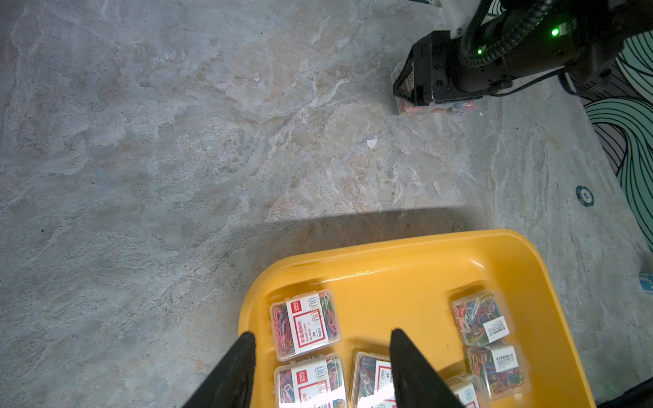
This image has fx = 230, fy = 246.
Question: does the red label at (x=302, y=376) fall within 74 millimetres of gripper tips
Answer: no

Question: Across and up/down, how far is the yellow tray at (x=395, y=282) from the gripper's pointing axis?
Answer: right: 3.7 inches, down: 4.9 inches

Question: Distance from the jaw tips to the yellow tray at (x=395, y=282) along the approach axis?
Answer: 6.3 inches

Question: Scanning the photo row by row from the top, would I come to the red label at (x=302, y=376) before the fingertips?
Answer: no

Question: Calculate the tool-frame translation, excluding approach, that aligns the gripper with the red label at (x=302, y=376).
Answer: left: 0.7 inches, down: 5.7 inches

